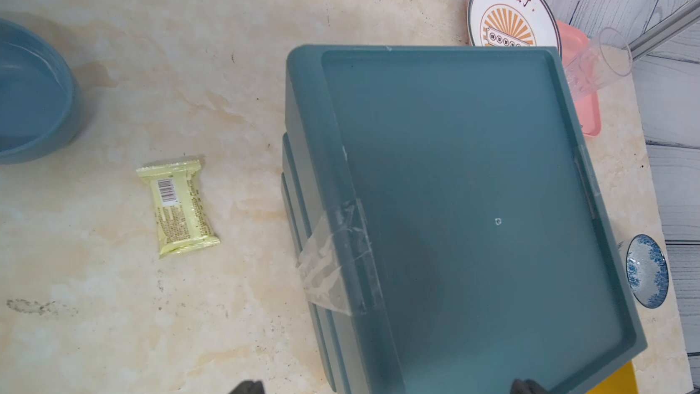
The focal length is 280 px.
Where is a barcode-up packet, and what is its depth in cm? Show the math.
Pixel: (184, 229)
Edges: (168, 164), (189, 250)
Size in pixels = √((189 - 168)² + (250 - 164)²) = 89 px
Actual size ≈ 8.5 cm
Distance from the camera = focal length · actual size / size in pixels = 280 · 8.5 / 89 = 26.7 cm
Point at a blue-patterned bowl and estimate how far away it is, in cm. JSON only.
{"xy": [647, 265], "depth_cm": 50.4}
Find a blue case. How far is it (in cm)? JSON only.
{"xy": [435, 142], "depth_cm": 15.0}
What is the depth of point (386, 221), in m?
0.13
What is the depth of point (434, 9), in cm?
46.1
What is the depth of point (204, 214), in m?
0.30
